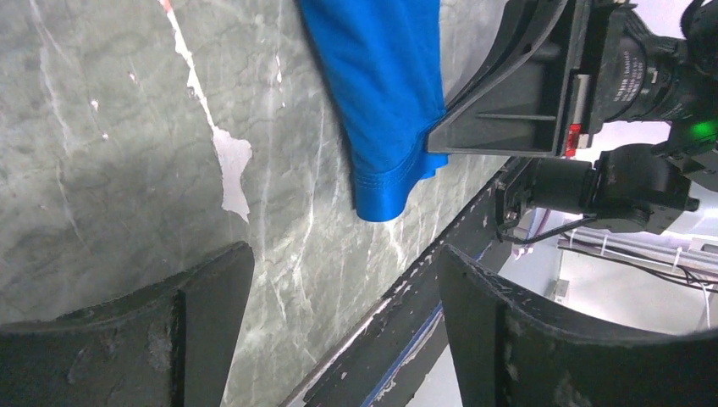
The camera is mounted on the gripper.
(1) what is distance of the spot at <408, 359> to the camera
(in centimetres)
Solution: I'd say 28.7 centimetres.
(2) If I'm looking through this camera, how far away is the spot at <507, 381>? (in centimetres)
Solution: Depth: 7.9 centimetres.
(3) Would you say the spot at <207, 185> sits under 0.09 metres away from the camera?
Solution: no
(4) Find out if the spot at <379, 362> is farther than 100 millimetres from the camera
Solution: yes
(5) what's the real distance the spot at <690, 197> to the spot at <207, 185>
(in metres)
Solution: About 0.414 metres apart.
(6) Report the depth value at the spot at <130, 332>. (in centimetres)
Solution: Close to 7.0 centimetres.
